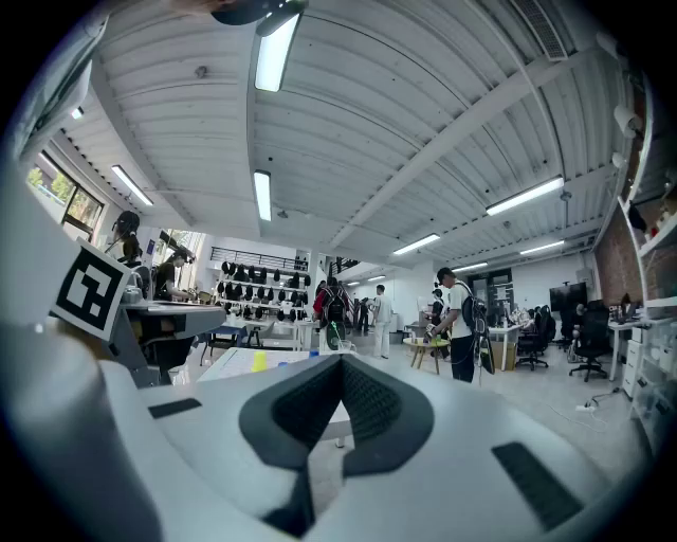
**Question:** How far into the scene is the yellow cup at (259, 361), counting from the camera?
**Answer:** It's about 578 millimetres away.

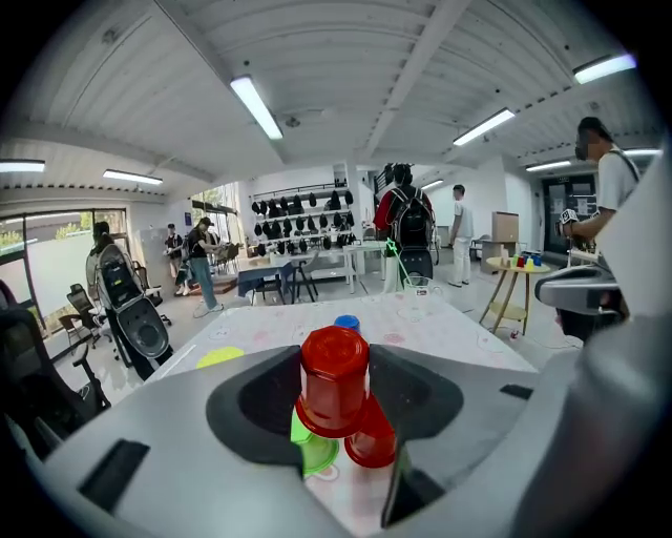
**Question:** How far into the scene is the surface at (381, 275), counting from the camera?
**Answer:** It's about 3390 millimetres away.

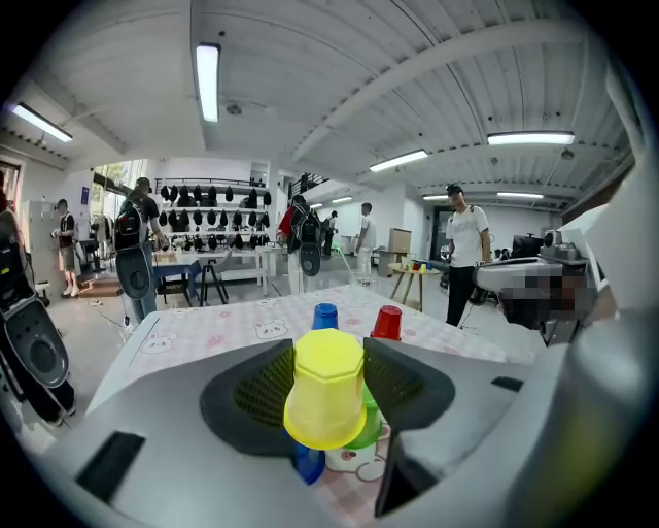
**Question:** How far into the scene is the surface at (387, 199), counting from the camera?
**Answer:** It's about 4768 millimetres away.

